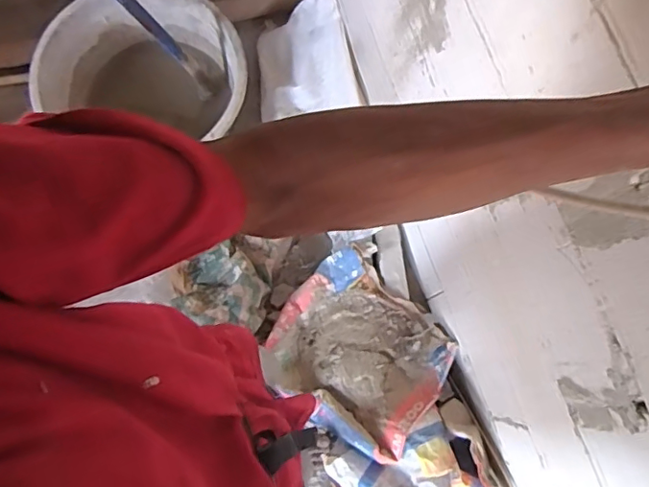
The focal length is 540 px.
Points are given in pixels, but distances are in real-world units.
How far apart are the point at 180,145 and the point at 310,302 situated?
113.5 centimetres

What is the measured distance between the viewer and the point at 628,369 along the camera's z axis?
625 mm

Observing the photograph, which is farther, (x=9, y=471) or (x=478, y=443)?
(x=478, y=443)

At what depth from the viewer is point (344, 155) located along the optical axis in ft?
0.948

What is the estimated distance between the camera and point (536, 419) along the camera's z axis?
1023 millimetres

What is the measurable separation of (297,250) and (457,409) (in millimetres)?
592

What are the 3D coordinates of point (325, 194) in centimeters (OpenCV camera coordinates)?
(0.1, -2.8, 29.9)

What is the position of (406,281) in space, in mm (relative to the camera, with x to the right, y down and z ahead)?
(214, 99, 1403)

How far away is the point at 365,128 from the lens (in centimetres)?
30.0

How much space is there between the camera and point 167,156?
0.887 feet

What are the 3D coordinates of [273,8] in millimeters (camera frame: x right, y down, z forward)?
(-157, -721, 1645)

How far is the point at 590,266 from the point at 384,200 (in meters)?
0.450

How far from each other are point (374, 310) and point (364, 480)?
1.334 ft

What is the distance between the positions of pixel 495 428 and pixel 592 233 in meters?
0.756

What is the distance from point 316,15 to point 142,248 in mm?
1381

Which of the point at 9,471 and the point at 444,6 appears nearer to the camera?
the point at 9,471

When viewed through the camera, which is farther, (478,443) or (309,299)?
(309,299)

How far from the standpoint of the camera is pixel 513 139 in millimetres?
272

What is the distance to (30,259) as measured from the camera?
218mm

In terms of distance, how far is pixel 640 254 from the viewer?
539 millimetres

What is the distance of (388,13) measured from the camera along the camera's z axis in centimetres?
103.5

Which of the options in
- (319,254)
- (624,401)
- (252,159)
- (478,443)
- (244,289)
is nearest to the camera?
(252,159)

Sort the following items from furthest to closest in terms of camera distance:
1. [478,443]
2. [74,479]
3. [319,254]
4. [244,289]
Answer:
[319,254] > [244,289] > [478,443] > [74,479]
